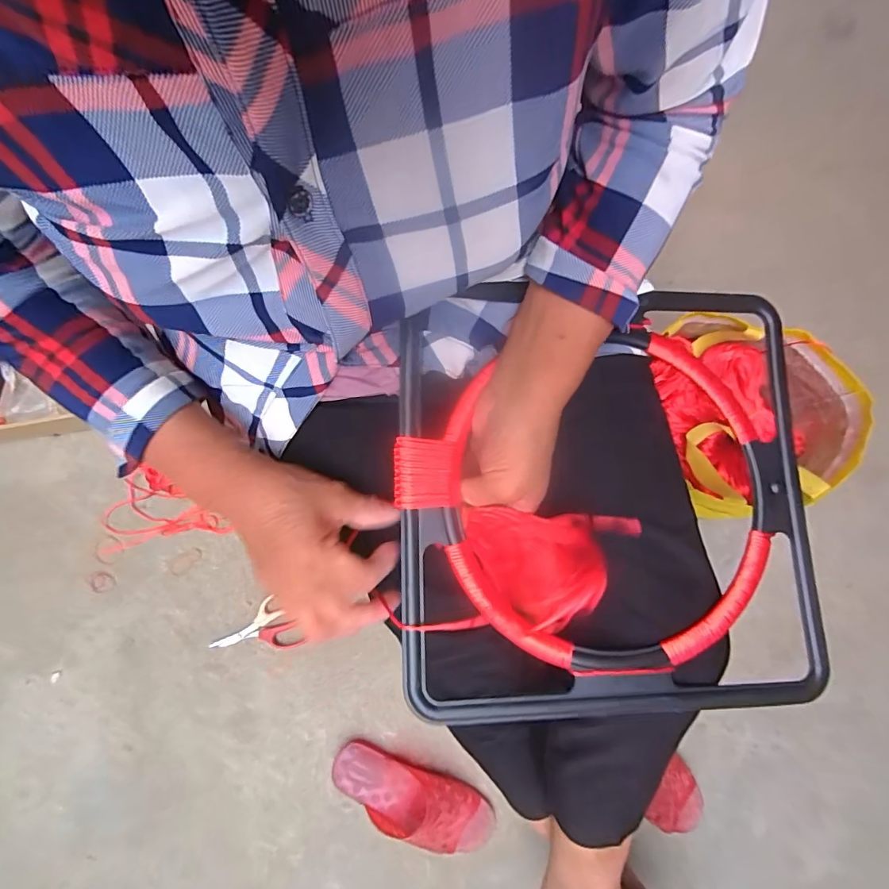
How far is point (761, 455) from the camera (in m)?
0.344
